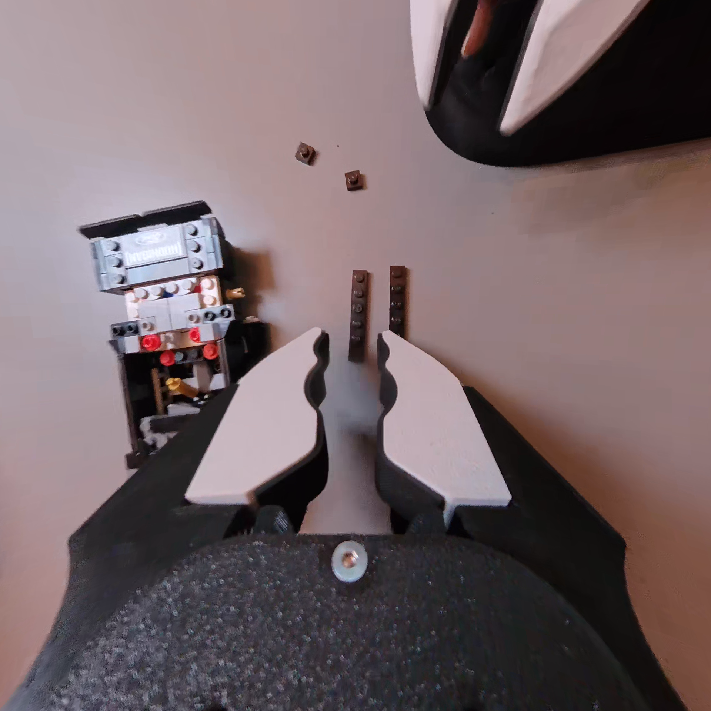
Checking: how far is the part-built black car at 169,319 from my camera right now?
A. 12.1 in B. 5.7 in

B

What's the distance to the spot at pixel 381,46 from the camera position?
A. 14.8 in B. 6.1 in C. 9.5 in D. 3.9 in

B

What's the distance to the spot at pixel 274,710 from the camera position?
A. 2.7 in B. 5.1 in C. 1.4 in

C

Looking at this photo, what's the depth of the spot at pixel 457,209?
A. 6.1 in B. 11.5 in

A

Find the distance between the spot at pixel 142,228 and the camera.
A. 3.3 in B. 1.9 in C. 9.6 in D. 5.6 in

D

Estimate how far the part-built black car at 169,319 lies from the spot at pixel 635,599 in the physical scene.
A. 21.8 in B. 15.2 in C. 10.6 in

C

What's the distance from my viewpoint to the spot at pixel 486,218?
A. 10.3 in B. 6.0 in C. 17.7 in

B

